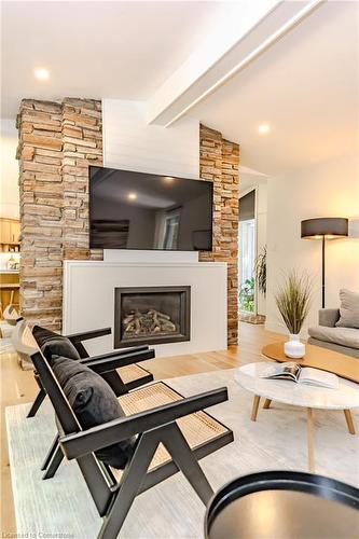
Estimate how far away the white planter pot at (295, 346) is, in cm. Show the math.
Endpoints: (294, 334), (294, 359)
Physical size ~ 19.5 cm
Size in pixels = 359 - 334 = 25 px
Focal length ~ 350 px
Distance = focal length * physical size / size in pixels = 350 * 19.5 / 25 = 273.0 cm
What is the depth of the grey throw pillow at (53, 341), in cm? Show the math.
Endpoints: (33, 326), (79, 358)
Physical size ~ 28.7 cm
Size in pixels = sqrt((79 - 33)**2 + (358 - 326)**2) = 56 px
Distance = focal length * physical size / size in pixels = 350 * 28.7 / 56 = 179.4 cm
